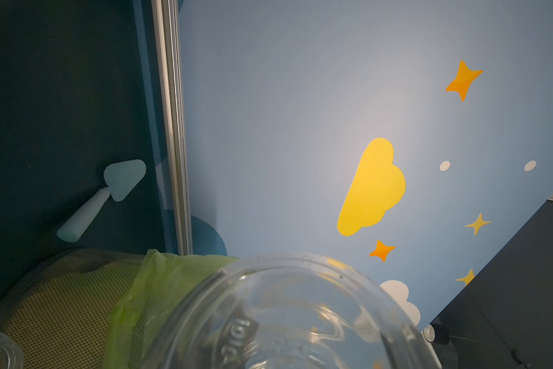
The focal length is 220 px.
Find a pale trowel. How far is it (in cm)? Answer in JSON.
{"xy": [104, 196], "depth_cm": 37.7}
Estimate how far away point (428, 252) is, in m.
0.610
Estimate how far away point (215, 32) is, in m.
0.384
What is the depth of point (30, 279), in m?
0.274
